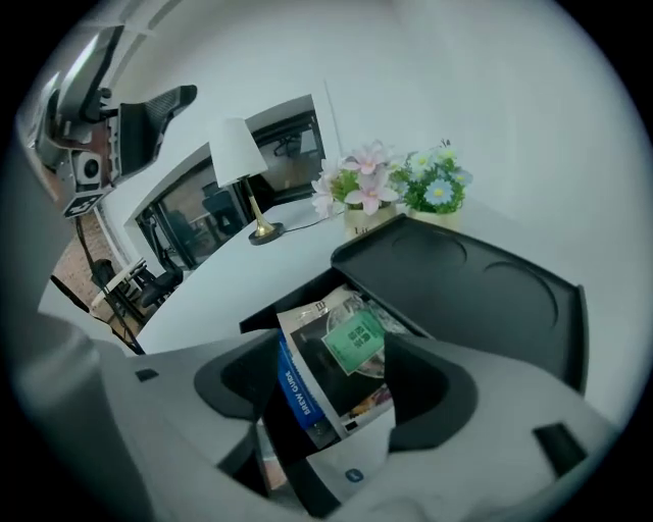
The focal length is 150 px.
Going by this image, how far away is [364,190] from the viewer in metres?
0.210

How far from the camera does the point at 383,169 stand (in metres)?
0.198

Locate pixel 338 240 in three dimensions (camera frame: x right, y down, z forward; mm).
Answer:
(26, -45, 377)

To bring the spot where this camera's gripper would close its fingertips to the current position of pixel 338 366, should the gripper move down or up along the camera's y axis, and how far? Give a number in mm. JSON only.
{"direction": "down", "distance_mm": 33}

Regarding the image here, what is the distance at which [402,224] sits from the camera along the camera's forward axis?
203mm

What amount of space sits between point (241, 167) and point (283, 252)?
0.847 feet

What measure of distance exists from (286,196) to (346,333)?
75.49 inches

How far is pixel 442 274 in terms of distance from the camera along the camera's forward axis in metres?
0.122

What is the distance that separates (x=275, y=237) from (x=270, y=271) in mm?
180

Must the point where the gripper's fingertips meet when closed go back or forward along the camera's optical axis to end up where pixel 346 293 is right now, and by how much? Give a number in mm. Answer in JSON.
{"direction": "forward", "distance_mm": 59}

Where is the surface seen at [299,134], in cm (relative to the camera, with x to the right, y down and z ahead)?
(-21.5, -95.0, 97.9)

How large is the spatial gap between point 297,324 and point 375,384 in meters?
0.092

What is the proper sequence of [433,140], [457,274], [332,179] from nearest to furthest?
[457,274], [332,179], [433,140]

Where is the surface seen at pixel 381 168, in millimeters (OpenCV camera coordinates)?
(78, -131, 199)

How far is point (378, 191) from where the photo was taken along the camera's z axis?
0.204 m

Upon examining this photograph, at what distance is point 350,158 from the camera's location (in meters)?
0.229

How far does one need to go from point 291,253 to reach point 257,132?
121.3cm

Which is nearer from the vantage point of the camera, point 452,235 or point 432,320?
point 432,320

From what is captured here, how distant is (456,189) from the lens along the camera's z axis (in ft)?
0.564

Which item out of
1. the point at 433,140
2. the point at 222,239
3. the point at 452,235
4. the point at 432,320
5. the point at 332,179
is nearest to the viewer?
the point at 432,320

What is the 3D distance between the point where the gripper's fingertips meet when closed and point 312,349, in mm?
29

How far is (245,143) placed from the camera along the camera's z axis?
341 mm

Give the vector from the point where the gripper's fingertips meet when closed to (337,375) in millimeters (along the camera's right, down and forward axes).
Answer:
(14, 38, -4)

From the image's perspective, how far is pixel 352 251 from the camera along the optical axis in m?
0.177

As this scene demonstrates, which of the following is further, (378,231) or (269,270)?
(269,270)

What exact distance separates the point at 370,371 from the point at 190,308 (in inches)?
15.24

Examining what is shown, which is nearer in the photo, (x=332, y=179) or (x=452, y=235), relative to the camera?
(x=452, y=235)
